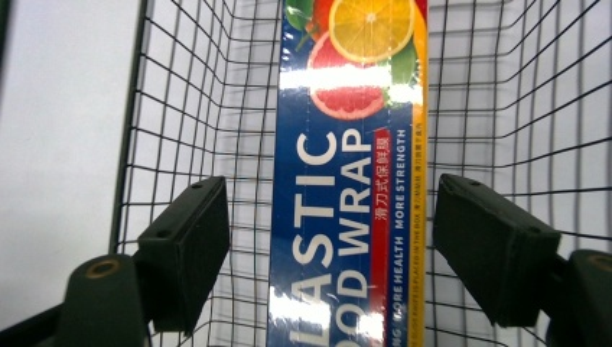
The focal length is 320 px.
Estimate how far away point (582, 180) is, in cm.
14.1
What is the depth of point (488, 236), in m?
0.071
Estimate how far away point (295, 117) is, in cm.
11.0
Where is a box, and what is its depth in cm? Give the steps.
Location: (347, 242)
Opposite edges: (274, 171), (424, 174)
Span in the image = √((424 − 274)² + (174 − 171)²) = 150 px
Physical span ≈ 4.9 cm
Distance = focal length × physical span / span in the image = 320 × 4.9 / 150 = 10.5 cm
